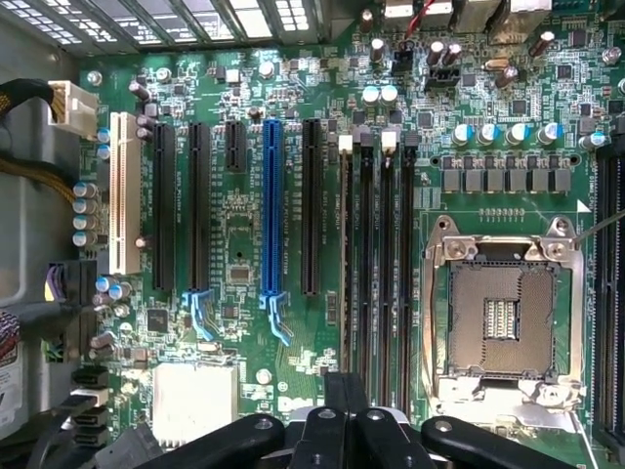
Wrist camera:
sensor-to-spot at pixel (534, 99) distance - 19.0 cm.
the spot at pixel (593, 227)-to-spot at pixel (210, 391) depth gap - 3.2 cm.
how much farther the spot at pixel (434, 21) is than the spot at pixel (449, 421) - 9.4 cm.
distance from camera to the motherboard at (243, 225) - 20.9 cm.
